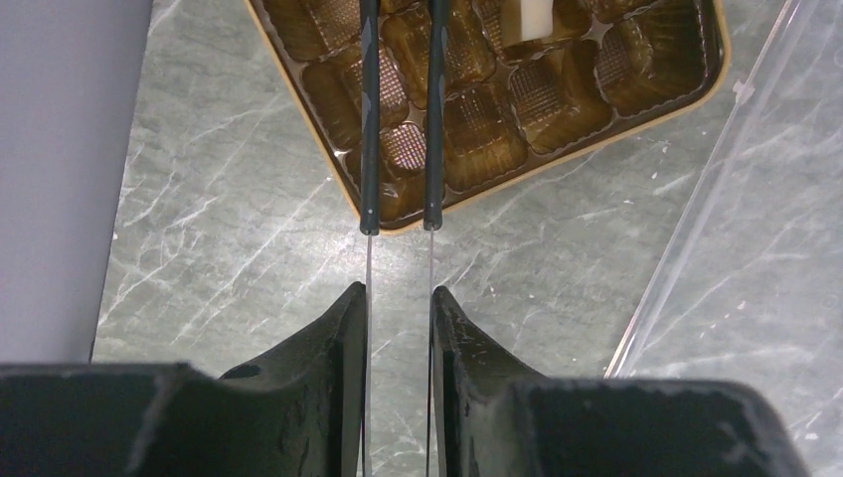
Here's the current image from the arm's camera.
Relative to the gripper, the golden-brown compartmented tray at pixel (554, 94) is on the right.
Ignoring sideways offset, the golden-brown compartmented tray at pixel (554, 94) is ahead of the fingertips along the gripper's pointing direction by 5in.
